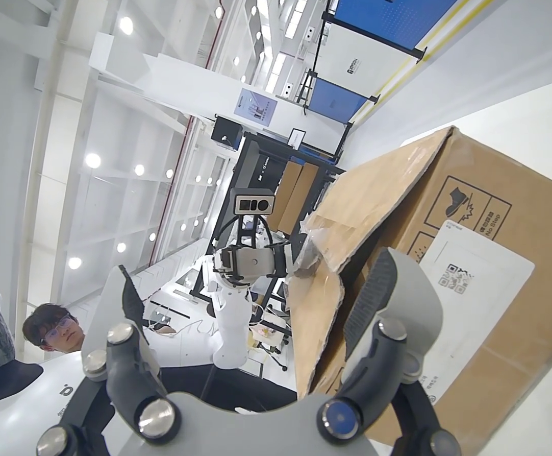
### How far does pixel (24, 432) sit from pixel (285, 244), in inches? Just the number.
18.4

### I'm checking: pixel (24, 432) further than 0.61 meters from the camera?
No

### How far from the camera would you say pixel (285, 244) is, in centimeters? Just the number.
34.0

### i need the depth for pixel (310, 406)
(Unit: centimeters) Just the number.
5.8

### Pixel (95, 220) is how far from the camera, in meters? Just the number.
3.892

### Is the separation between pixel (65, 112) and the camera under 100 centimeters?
No

